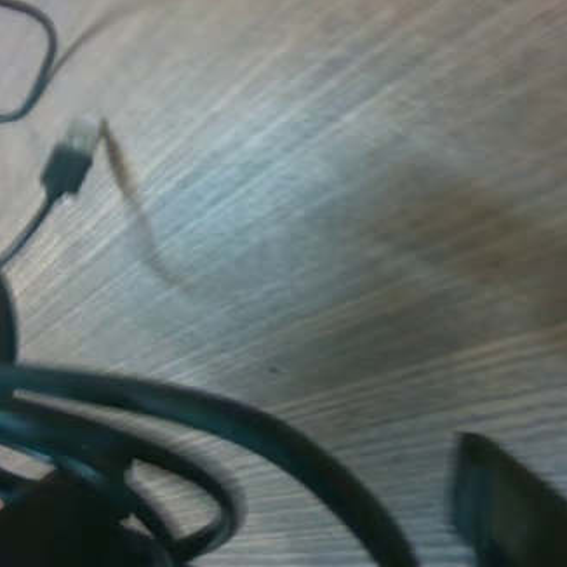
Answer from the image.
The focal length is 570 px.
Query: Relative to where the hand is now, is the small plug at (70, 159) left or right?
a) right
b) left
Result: b) left
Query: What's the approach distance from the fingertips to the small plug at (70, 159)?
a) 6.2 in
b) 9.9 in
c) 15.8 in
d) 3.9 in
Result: a) 6.2 in
